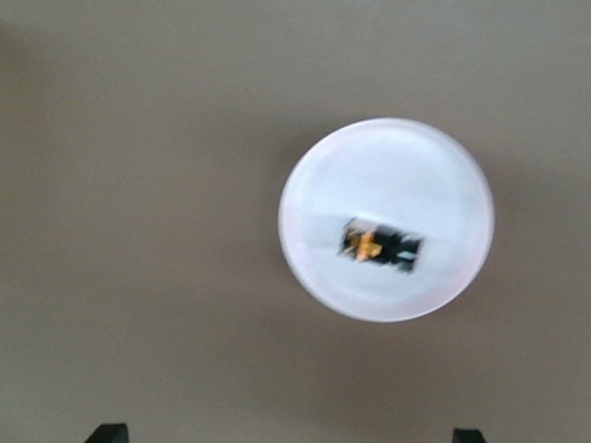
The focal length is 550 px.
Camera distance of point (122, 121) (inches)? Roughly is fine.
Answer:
Relative to the camera, point (122, 121) sits at a depth of 20 inches.
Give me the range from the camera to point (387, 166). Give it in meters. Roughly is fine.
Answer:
Point (387, 166) is at a depth of 0.48 meters.
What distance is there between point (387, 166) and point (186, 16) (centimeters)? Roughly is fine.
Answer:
Point (387, 166) and point (186, 16) sit about 22 centimeters from each other.
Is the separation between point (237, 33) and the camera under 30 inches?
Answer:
Yes.
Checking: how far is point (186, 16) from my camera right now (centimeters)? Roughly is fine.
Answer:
Point (186, 16) lies at roughly 48 centimeters from the camera.
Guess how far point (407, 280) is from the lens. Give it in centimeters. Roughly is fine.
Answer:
The camera sees point (407, 280) at a depth of 50 centimeters.
